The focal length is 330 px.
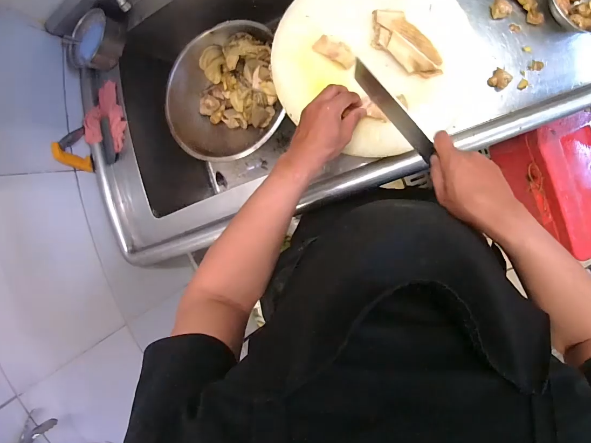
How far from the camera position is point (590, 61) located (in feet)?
1.458

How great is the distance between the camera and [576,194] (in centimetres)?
70.9

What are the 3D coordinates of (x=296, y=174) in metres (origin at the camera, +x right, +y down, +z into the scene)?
(0.001, -0.066, 0.467)

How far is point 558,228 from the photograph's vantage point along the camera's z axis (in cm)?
78.4

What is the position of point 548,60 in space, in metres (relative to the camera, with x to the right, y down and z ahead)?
(0.510, -0.326, 0.478)

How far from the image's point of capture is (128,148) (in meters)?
0.775

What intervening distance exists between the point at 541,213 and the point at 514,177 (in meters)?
0.174

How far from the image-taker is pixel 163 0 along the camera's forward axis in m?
0.657

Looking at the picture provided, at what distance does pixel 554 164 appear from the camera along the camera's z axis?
721 millimetres

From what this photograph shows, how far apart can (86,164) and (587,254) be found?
1.470 meters

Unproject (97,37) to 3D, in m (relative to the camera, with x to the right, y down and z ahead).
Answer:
(-0.534, -0.410, 0.633)

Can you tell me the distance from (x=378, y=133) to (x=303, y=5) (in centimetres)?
27.9

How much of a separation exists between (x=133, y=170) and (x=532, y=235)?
0.847 m

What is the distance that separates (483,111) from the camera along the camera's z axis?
53.6 cm

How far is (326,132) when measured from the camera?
0.466 m

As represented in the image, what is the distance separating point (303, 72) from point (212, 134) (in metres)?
0.448

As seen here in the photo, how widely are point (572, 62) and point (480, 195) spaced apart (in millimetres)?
484

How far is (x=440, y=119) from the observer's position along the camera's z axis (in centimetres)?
52.8
